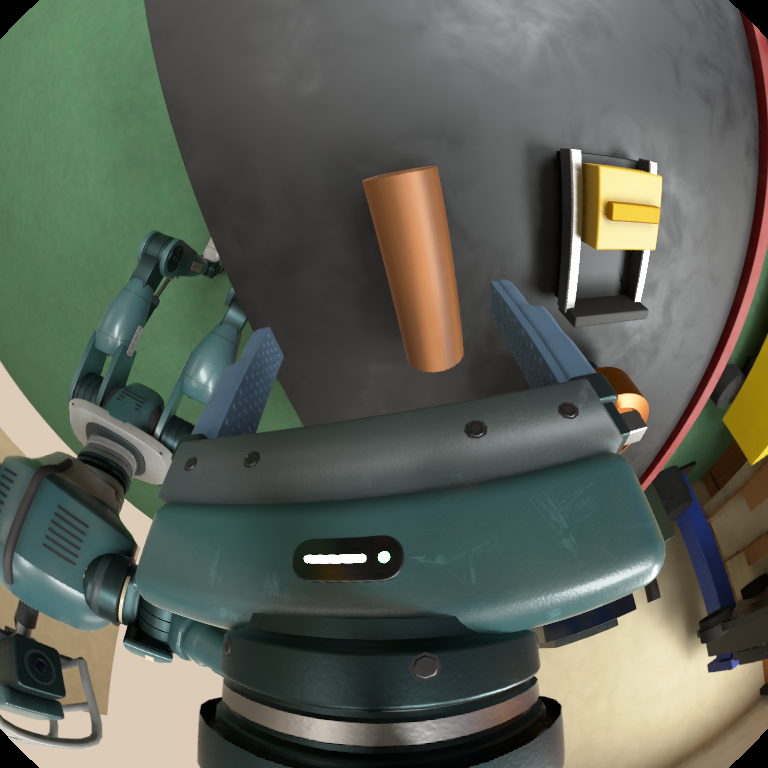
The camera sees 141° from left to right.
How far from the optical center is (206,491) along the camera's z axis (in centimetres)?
6.2

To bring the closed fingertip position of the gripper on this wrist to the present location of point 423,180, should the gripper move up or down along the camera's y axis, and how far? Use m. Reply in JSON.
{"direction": "up", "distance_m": 0.103}

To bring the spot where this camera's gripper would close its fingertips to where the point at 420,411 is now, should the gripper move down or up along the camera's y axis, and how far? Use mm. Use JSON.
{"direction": "down", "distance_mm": 38}

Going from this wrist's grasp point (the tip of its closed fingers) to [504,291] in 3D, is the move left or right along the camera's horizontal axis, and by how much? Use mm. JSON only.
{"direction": "right", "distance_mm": 55}

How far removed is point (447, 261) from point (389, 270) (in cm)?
4.5

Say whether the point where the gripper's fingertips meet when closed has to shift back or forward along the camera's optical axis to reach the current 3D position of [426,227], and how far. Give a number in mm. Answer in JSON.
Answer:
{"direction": "forward", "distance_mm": 46}

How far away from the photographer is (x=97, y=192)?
75.4cm

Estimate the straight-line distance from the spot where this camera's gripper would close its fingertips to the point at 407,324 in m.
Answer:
0.110

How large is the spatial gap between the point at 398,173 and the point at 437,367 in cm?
16.6

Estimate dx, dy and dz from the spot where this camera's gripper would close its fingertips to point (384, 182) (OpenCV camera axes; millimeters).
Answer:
(3, -101, 26)

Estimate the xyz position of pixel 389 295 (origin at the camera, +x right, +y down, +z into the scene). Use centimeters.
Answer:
(0.5, -8.4, 28.8)

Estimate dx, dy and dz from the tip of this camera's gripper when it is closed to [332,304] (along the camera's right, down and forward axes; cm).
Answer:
(-4.8, -4.6, 14.4)

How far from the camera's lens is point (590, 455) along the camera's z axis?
0.165 feet

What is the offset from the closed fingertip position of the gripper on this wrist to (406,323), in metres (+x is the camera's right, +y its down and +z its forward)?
(0.021, -0.019, 0.106)

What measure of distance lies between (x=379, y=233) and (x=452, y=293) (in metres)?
0.075

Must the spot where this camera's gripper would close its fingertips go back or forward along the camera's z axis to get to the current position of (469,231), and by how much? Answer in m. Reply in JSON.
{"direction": "forward", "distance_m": 0.095}

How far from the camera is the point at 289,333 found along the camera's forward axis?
1.031 feet

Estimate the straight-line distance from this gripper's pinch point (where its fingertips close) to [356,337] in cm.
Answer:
17.3

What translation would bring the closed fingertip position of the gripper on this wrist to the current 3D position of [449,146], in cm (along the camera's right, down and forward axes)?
(5.5, -15.9, 4.6)

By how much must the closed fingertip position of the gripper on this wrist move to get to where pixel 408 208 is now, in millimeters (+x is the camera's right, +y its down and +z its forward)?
(19, -85, 36)
